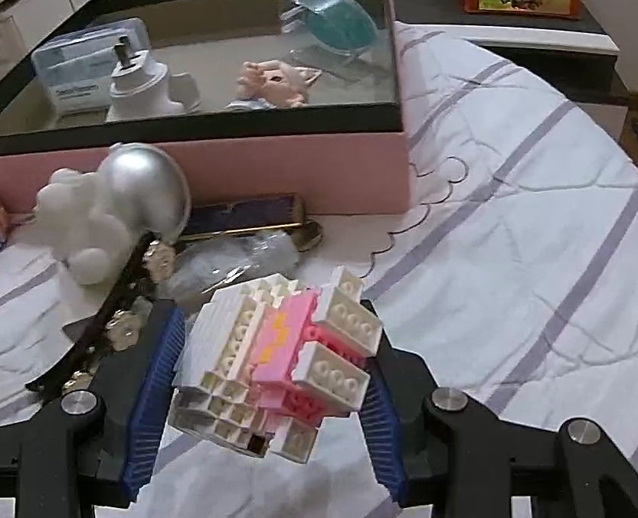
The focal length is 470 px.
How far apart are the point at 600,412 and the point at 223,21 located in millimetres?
392

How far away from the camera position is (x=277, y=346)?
0.093 meters

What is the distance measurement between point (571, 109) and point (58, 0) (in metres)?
1.332

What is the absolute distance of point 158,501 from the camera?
0.144 meters

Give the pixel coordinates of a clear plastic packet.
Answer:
(237, 264)

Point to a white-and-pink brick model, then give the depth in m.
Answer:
(280, 363), 0.091 m

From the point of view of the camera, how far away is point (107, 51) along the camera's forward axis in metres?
0.279

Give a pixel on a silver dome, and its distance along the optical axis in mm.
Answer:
(150,185), 182 mm

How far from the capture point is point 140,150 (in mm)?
190

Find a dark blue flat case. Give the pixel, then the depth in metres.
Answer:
(248,216), 0.216 metres

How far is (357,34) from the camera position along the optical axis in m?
0.285

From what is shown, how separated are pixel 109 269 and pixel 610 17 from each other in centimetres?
158.4

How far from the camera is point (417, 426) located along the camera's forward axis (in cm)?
7.9

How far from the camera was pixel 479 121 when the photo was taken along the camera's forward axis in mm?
256

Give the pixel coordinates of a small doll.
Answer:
(273, 79)

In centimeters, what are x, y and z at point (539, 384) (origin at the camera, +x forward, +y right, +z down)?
(15.7, 8.2, 4.8)

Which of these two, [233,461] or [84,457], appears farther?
[233,461]

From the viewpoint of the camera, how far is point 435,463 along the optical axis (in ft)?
0.240

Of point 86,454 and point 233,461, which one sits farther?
point 233,461

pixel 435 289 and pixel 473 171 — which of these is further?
pixel 473 171

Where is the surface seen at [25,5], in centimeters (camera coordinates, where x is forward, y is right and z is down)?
(91.6, -75.0, -64.1)

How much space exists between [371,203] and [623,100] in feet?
3.667
